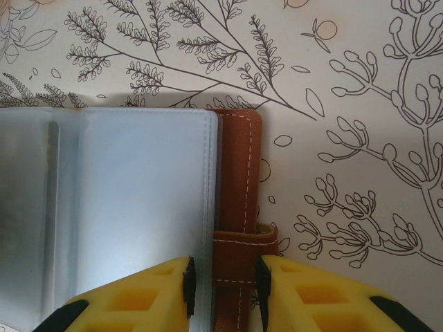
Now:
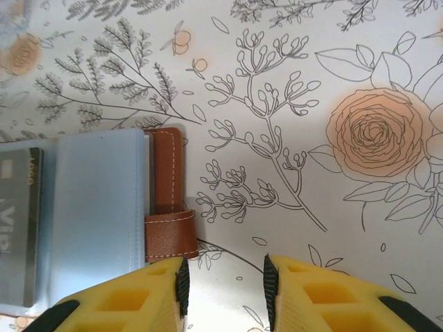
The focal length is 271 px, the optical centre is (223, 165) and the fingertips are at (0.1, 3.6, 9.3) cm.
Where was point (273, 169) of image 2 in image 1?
[421, 205]
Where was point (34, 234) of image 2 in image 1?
[53, 238]
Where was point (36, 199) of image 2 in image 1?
[54, 191]
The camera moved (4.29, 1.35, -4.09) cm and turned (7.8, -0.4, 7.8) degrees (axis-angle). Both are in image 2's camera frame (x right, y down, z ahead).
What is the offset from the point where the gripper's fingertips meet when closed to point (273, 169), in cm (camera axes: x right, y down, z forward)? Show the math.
Same point in image 1: (421, 205)
Lens distortion: small
Corrected for the turn = (421, 205) rotated by (-7.8, 0.4, -7.8) degrees = (435, 215)
Shift in x = 435 - 273 = 162 px
Pixels from centre = 435 - 223 = 212 px
Depth = (focal length × move right - pixels from centre × move ahead) / shift = (271 × 4.29 - 212 × (-4.09)) / 162 = (1162.59 - (-867.08)) / 162 = 2029.67 / 162 = 12.5 cm
Right of the camera = (x - centre x) × depth / focal length = (273 - 223) × 12.5 / 271 = 2.3 cm
Down from the camera = (y - centre y) × depth / focal length = (169 - 165) × 12.5 / 271 = 0.2 cm
From the fingertips = (right, down, depth) - fingertips = (2.3, 0.2, 12.5) - (0.1, 3.6, 9.3) = (2.2, -3.4, 3.2) cm
Between the fingers? no
